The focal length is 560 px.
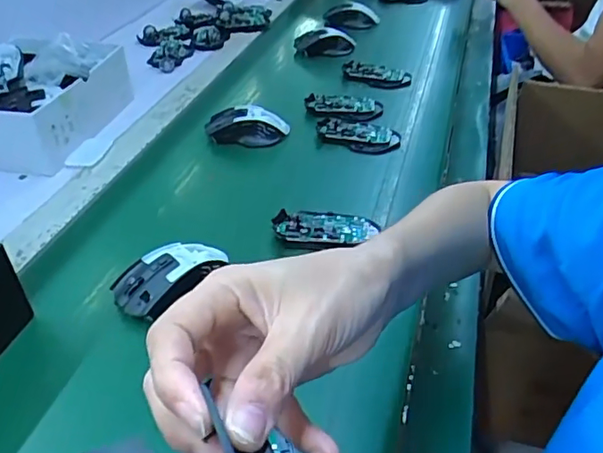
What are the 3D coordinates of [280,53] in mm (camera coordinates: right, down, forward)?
(-40, -328, 1056)

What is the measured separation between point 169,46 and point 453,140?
55.6cm

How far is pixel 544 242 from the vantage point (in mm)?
357

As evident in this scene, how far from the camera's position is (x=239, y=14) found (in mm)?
1142

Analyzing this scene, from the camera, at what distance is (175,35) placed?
1.064 m

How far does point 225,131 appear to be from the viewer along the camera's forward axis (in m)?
0.742

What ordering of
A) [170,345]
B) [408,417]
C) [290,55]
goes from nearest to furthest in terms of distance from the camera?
[170,345] → [408,417] → [290,55]

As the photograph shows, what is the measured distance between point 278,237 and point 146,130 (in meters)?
0.335

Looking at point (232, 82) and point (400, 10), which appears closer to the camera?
point (232, 82)

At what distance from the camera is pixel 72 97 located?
73.9 cm

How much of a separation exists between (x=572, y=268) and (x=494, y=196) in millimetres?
82

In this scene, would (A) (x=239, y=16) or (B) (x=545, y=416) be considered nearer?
(B) (x=545, y=416)

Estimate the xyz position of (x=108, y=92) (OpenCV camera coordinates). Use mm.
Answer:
(-278, -193, 802)

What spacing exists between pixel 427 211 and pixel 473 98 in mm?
566

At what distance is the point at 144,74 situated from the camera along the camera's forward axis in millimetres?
950

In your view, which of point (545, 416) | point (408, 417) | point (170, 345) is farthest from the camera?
point (545, 416)

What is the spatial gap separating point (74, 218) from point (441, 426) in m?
0.462

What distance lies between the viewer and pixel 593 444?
0.272 meters

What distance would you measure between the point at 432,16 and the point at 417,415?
929mm

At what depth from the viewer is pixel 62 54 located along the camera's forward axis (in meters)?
0.808

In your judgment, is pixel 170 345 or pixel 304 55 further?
pixel 304 55

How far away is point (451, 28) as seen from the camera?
1092mm

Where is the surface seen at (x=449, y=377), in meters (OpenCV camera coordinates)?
(0.123, 0.126, 0.465)
